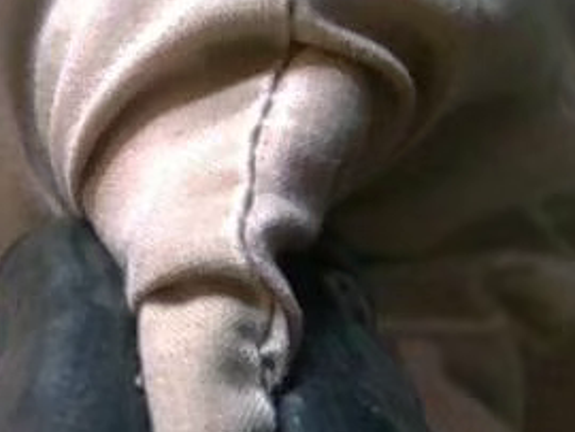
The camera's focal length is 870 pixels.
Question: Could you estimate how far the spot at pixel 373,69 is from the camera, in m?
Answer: Approx. 0.073 m

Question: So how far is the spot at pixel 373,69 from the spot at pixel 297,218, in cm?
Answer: Approx. 1.6 cm

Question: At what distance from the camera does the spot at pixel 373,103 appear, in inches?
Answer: Approx. 3.0 in

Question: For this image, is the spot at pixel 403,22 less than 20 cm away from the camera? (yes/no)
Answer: Yes

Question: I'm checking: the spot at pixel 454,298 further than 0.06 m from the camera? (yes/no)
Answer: Yes

